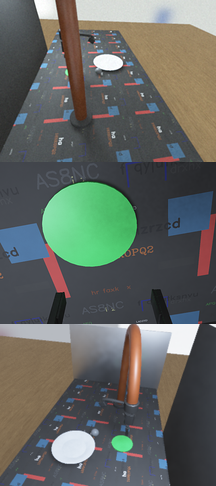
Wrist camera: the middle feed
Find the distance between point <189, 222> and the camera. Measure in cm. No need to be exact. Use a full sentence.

The depth of point <189, 222> is 22 centimetres.

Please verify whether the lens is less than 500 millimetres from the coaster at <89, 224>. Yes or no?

yes

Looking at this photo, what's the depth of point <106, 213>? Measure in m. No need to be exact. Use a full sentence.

From the viewpoint of this photo, point <106, 213> is 0.21 metres away.

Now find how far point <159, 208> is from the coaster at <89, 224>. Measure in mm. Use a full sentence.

Between the coaster at <89, 224> and point <159, 208>, the distance is 76 millimetres.

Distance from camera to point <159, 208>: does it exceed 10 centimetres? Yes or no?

yes

